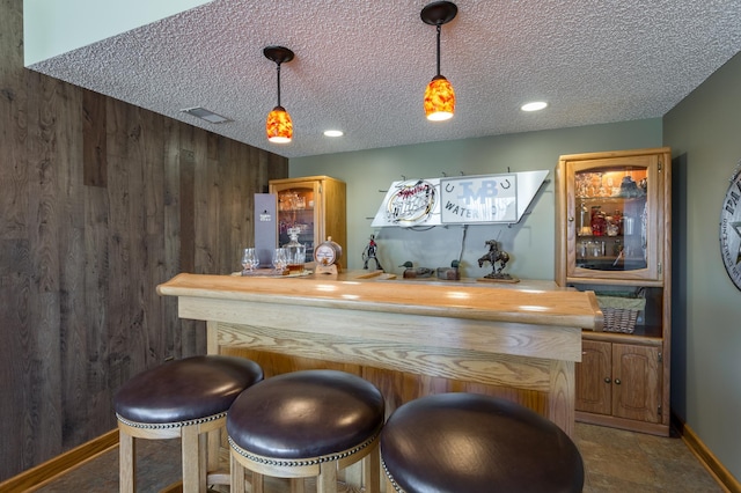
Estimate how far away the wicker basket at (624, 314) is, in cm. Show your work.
Endpoints: (597, 301), (645, 301)
Physical span ≈ 36.5 cm
Span in pixels = 645 − 597 = 48 px
Focal length ≈ 350 px
Depth = focal length × physical span ÷ span in pixels = 350 × 36.5 ÷ 48 = 266.1 cm
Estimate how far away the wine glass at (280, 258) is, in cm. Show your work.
Endpoints: (282, 247), (279, 272)
Physical span ≈ 15.3 cm
Span in pixels = √((282 − 279)² + (272 − 247)²) = 25 px
Depth = focal length × physical span ÷ span in pixels = 350 × 15.3 ÷ 25 = 214.2 cm
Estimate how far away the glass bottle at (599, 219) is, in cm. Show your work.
Endpoints: (598, 206), (598, 236)
Physical span ≈ 24.6 cm
Span in pixels = 236 − 206 = 30 px
Depth = focal length × physical span ÷ span in pixels = 350 × 24.6 ÷ 30 = 287.0 cm
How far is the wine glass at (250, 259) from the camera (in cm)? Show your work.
Endpoints: (249, 247), (250, 274)
Physical span ≈ 16.2 cm
Span in pixels = √((250 − 249)² + (274 − 247)²) = 27 px
Depth = focal length × physical span ÷ span in pixels = 350 × 16.2 ÷ 27 = 210.0 cm
